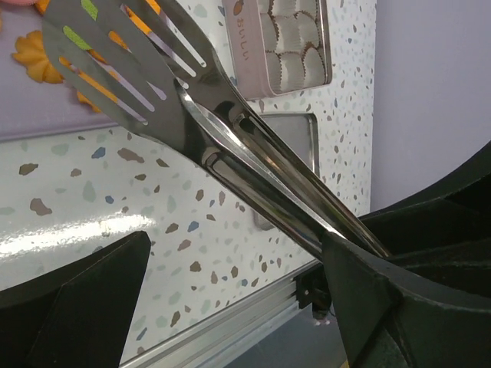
To grasp the small orange cookie at x=29, y=55, the jaws have to slide left.
The approach-axis offset between the TCP and the small orange cookie at x=29, y=55 is 16.5 centimetres.
